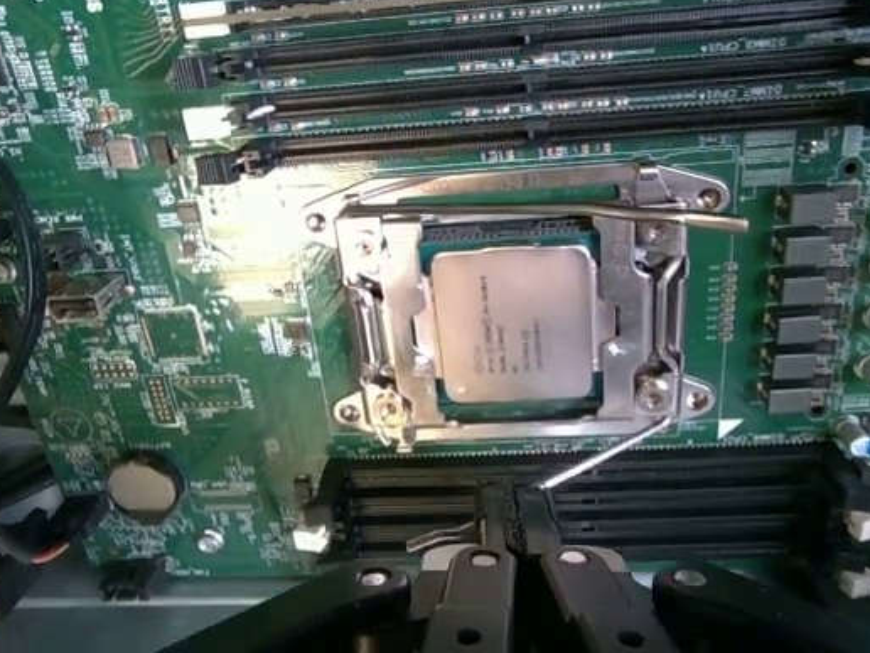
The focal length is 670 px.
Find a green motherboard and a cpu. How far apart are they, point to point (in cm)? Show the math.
Green motherboard: at (139, 179), depth ≈ 16.5 cm
Cpu: at (510, 328), depth ≈ 16.5 cm
Gap in the image plane ≈ 10.0 cm
Depth gap = 16.5 - 16.5 = 0.0 cm
Total distance = √(gap in the image plane² + depth gap²) = √(10.0² + 0.0²) = 10.0 cm
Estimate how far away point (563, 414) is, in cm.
18.0
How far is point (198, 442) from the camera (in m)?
0.196
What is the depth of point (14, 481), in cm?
21.4
